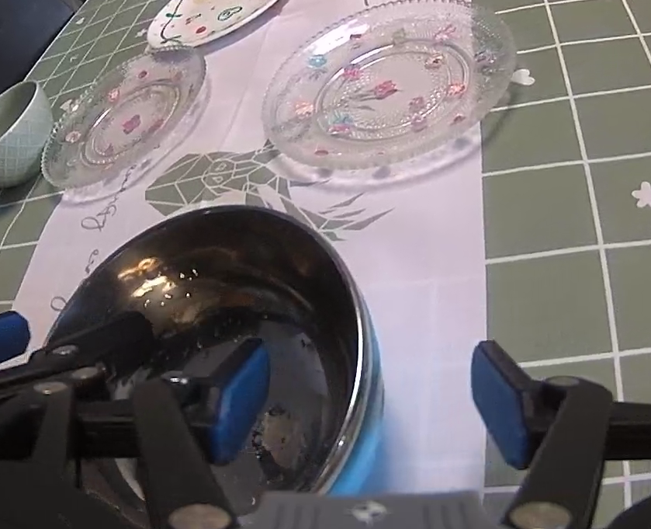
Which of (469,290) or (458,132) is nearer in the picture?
(469,290)

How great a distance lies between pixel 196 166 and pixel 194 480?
0.299 meters

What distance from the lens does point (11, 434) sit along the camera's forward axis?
8.2cm

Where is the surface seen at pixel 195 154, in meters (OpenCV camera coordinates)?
(-0.083, -0.068, 0.356)

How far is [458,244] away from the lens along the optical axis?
0.245 metres

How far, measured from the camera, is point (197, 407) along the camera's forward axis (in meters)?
0.096

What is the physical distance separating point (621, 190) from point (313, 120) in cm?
17.6

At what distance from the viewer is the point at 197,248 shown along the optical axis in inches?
7.60

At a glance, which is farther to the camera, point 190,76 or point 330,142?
point 190,76

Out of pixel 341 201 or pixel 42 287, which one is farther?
pixel 42 287

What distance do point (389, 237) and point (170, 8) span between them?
380 mm

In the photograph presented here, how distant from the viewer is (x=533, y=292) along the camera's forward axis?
0.720 feet

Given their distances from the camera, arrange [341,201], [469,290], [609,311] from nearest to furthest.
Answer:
[609,311], [469,290], [341,201]

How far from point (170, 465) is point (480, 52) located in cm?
29.4

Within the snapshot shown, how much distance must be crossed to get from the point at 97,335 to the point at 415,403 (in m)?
0.116

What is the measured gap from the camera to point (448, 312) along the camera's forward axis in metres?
0.229

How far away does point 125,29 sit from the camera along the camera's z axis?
55.0 cm

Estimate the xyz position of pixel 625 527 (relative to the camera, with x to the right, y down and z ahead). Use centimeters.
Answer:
(3.2, 2.9, 5.2)

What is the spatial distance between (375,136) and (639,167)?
0.448 feet

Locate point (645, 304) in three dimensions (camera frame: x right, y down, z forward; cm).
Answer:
(12.0, 1.7, 19.7)

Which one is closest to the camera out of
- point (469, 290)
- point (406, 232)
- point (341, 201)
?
point (469, 290)

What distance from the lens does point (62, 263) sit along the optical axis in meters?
0.348

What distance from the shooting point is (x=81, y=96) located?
0.460m
